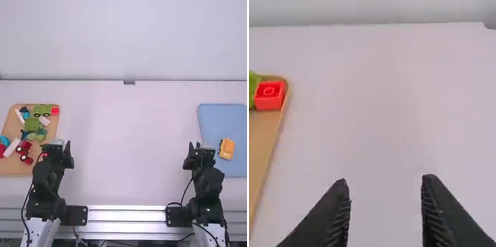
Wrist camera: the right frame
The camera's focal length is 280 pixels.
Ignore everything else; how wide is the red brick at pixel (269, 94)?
Just about 3.7 cm.
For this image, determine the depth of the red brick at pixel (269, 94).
About 35.4 cm.
